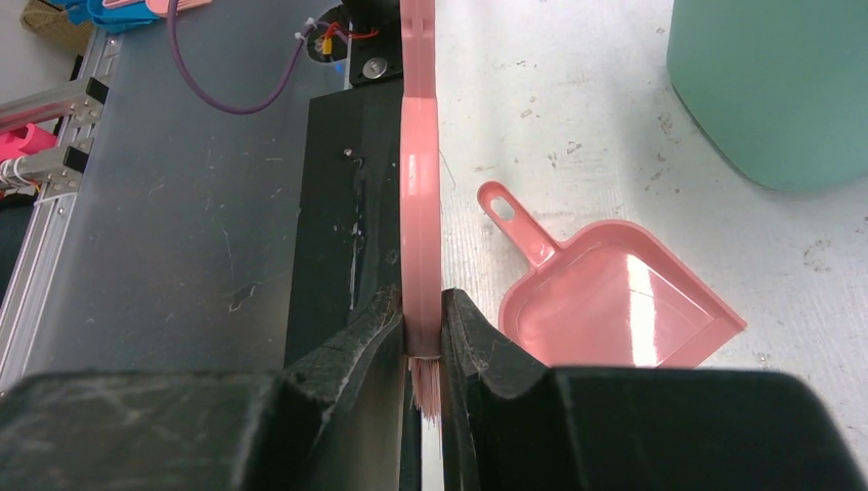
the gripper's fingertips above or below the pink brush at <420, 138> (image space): below
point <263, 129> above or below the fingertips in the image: above
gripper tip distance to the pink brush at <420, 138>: 5.9cm
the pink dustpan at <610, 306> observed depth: 34.8cm
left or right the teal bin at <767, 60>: right
